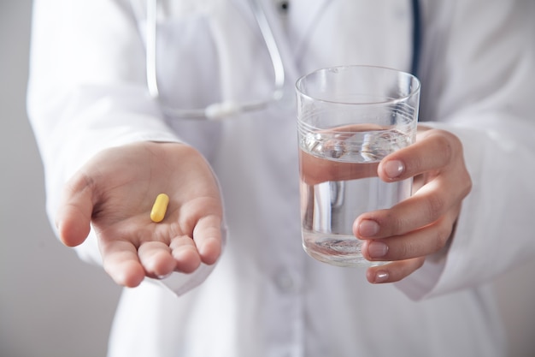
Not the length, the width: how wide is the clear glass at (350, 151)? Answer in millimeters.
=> About 68 mm across.
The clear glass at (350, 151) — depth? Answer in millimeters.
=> It's 549 mm away.
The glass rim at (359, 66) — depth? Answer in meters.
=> Somewhere near 0.575 m.
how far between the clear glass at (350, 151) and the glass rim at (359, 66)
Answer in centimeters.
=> Close to 5.8 cm.
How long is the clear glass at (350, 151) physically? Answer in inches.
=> close to 4.6 in
